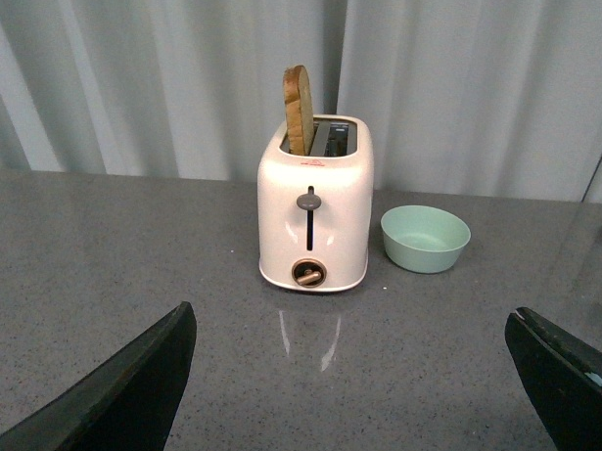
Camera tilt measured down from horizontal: 30 deg
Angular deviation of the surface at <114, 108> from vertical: 2 deg
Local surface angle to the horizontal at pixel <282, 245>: 89 deg
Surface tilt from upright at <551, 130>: 4 deg
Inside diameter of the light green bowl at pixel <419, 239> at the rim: 12.0 centimetres
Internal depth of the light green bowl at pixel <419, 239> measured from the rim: 4.2 centimetres
